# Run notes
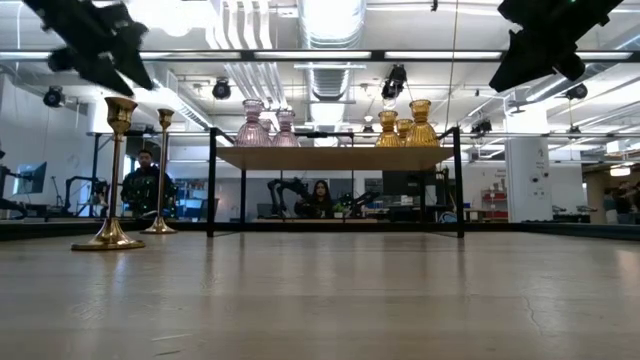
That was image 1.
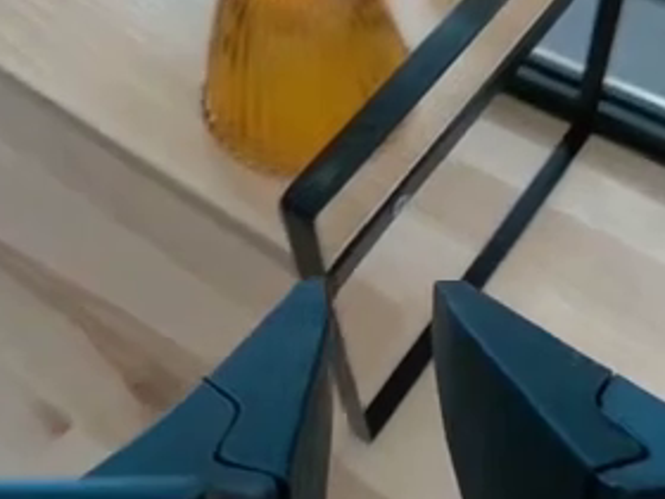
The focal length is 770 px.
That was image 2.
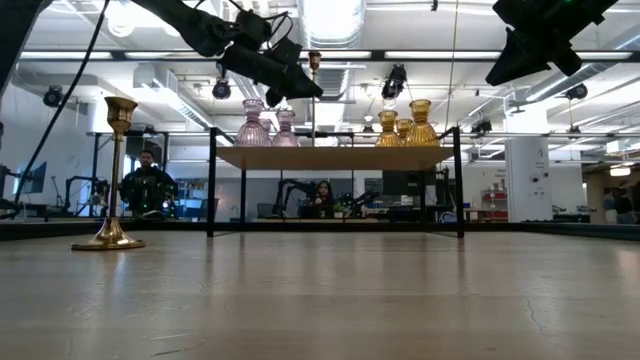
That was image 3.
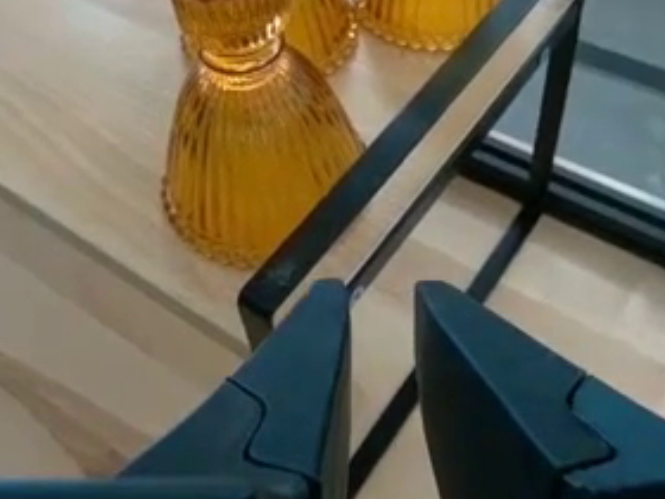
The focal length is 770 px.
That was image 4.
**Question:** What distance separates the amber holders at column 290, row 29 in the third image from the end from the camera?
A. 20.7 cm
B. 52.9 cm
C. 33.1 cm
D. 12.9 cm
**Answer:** A

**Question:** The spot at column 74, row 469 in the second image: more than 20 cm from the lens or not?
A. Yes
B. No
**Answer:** A

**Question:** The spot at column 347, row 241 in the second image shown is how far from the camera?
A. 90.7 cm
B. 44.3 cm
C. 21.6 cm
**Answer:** C

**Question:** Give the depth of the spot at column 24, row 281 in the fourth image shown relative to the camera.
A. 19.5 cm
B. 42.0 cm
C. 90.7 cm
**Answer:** B

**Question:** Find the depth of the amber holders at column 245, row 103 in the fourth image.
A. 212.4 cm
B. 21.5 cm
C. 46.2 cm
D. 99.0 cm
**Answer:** B

